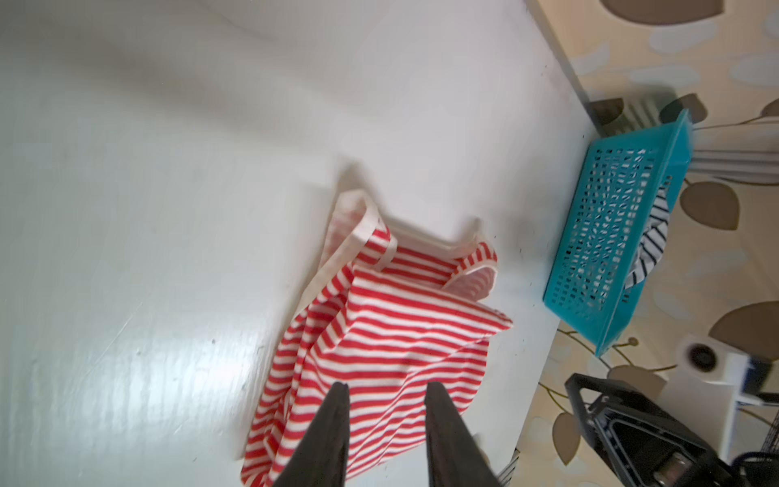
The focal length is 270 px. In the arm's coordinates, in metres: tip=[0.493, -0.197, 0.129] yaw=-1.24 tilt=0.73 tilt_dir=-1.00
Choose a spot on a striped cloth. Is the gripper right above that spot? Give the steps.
Striped cloth: pixel (390, 327)
Going straight down, the gripper lands at: (271, 286)
Gap right in the picture: about 0.063 m
Gap up in the picture: about -0.034 m
Picture right, in the arm's axes = (cos(yaw), sin(yaw)) = (cos(-1.24), sin(-1.24)) = (0.325, -0.946)
Picture up, in the arm's axes = (-sin(yaw), cos(yaw)) = (0.946, 0.325)
Move = gap right * picture right + gap up * picture up = 0.063 * (0.325, -0.946) + (-0.034) * (0.946, 0.325) = (-0.012, -0.071) m
Target = tip + move = (0.493, -0.197) + (-0.012, -0.071) = (0.481, -0.268) m
Length of the move = sqrt((-0.012)^2 + (-0.071)^2) = 0.072 m
Lined up (within 0.02 m)? 0.072 >= 0.02, so no
